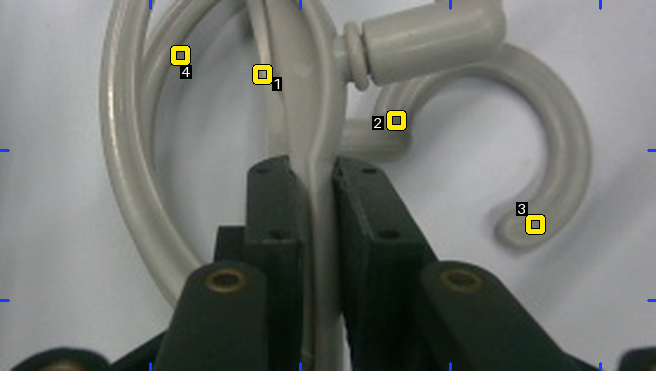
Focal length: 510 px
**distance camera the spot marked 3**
15.1 cm

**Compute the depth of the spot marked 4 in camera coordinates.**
15.1 cm

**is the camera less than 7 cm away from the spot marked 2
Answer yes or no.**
no

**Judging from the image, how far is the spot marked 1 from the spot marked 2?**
4.1 cm

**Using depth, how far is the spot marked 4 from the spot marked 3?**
11.5 cm

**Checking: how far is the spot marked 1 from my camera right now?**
14.2 cm

